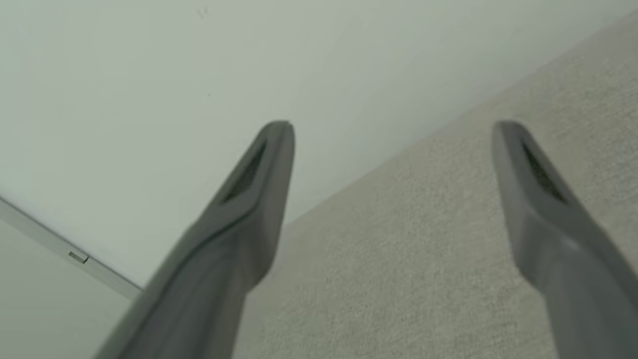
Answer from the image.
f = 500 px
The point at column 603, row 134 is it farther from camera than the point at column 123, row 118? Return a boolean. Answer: false
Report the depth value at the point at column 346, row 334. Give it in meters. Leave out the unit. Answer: 0.368
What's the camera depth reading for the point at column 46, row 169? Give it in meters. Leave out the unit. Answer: 0.989
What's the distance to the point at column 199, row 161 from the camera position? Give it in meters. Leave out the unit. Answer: 0.874
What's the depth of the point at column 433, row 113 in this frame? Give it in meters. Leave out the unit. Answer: 0.691
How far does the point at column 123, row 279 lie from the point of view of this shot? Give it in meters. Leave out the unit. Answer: 1.169
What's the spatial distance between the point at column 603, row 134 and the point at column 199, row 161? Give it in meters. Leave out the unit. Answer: 0.693
